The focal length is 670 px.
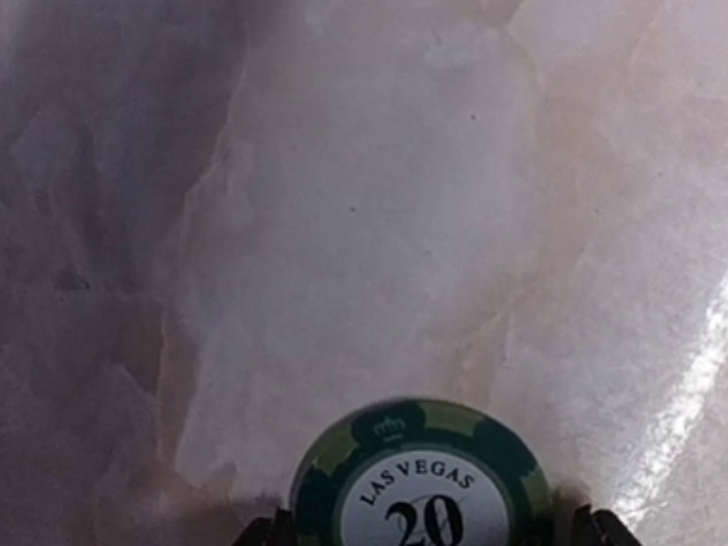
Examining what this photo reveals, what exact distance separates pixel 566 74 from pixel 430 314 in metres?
0.04

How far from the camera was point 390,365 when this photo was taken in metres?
0.10

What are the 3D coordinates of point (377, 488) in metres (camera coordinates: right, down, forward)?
(0.002, 0.032, 0.097)

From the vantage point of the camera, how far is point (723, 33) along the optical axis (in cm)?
9.5

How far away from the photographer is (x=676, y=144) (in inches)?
3.79

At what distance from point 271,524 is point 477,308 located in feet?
0.15

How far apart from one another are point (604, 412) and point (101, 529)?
0.285 ft

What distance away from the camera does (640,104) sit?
0.318 ft

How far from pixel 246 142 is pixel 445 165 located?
3.1 cm

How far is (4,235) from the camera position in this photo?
108 mm

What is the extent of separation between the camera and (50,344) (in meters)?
0.11

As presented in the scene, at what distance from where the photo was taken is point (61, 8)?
10.8 centimetres

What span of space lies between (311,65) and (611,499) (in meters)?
0.08

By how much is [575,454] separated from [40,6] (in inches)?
4.79

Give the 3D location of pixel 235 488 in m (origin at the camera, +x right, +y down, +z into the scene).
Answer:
(-0.021, 0.035, 0.104)

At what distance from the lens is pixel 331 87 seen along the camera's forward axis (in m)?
0.10

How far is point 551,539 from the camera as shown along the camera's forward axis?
9.7 centimetres

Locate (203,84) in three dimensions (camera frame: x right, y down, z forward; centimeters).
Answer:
(-2.7, -3.0, 10.5)
